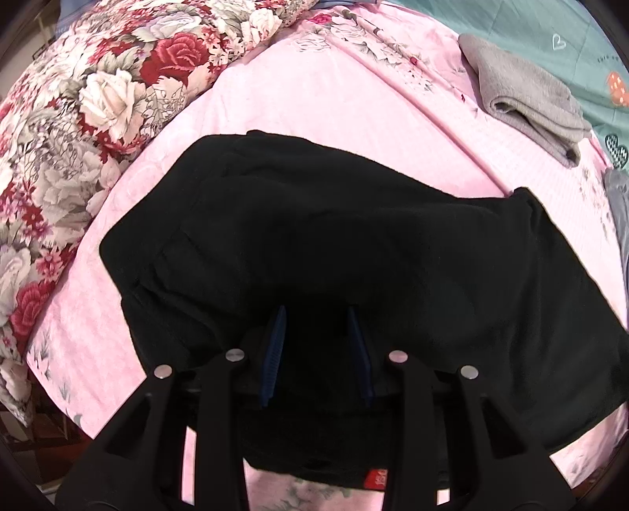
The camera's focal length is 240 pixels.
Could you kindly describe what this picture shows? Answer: The picture shows a gripper positioned over a black piece of clothing spread out on a pink floral sheet, with a floral quilt and other fabrics around it.
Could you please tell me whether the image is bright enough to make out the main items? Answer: Yes, the lighting is bright enough to make out the main items clearly.
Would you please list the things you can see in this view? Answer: I can see a black garment, pink floral bedding, a thick floral quilt, a folded grey cloth, a teal fabric with hearts, and the gripper's fingers.
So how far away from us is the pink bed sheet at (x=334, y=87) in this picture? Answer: Approx. 22.1cm.
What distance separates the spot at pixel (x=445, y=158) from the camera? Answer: Approx. 19.4cm.
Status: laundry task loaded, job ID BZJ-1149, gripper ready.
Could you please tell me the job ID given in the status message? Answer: The job ID is BZJ-1149.
